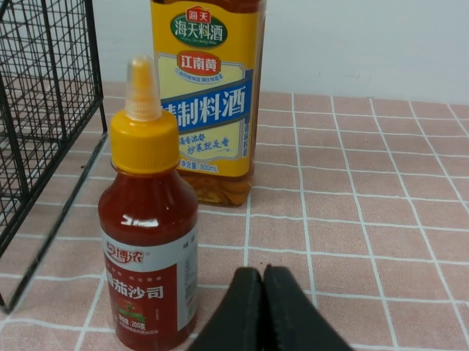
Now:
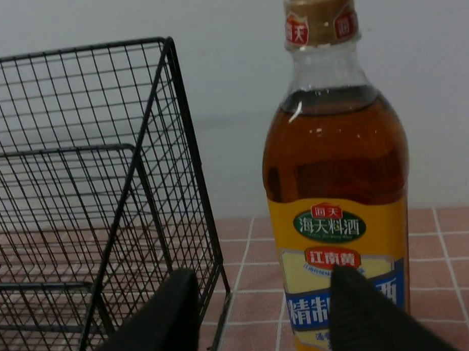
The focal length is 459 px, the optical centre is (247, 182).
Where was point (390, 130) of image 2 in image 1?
out of view
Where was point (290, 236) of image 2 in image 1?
[166, 39]
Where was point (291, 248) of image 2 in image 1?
[166, 52]
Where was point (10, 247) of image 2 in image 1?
out of view
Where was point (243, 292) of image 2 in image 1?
hidden
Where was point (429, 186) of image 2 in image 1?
[291, 73]
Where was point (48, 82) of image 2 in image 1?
out of view
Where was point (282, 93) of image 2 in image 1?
out of view
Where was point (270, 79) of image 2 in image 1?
out of view
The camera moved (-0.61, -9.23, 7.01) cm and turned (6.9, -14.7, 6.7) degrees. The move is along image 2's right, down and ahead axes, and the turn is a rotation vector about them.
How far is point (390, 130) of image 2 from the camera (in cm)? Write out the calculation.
Same point in image 1: out of view, so can't triangulate
Estimated depth ≈ 23.9 cm
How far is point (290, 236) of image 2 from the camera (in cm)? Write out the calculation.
Same point in image 1: (166, 39)
Lens distortion: small
Without the rotation = (166, 39) rotated by (-6.9, 14.7, -6.7) degrees = (273, 103)
Shift in y = 103 − 236 = -133 px
Pixels from centre = 103 − 182 = -79 px
Depth = (focal length × move down − pixels from centre × move ahead) ÷ shift = (459 × (-9.23) − (-79) × 7.01) ÷ (-133) = (-4236.57 − (-553.79)) ÷ (-133) = -3682.78 ÷ (-133) = 27.7 cm
